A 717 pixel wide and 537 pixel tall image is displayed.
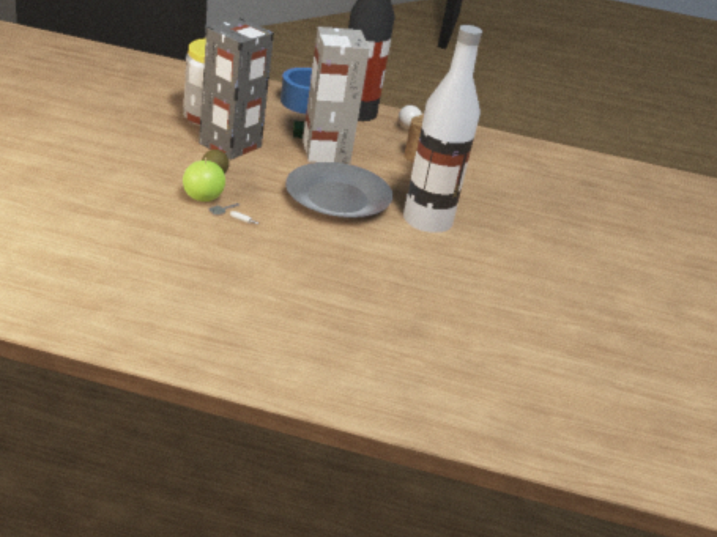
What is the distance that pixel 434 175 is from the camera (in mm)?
1344

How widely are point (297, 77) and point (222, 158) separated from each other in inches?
14.19

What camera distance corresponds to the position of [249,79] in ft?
4.690

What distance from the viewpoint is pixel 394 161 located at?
61.62 inches

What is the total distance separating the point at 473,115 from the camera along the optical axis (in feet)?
4.270

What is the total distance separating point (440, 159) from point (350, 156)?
23.8 cm

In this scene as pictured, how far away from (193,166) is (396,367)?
1.463ft

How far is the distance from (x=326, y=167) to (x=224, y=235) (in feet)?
0.815

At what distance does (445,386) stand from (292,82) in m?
0.744

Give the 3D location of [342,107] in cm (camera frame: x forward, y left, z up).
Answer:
(147.3, 2.5, 25.3)

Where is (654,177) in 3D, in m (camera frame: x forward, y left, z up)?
(1.661, -0.517, 0.160)

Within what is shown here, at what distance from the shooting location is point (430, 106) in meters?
1.306

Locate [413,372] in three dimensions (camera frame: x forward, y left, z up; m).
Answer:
(1.127, -0.065, -0.124)

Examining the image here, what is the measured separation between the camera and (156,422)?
224.7 cm

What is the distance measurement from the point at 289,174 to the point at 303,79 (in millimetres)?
345

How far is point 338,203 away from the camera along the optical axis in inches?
55.73

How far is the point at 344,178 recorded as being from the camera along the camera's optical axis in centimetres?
147.5

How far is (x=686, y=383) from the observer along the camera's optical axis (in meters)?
1.191
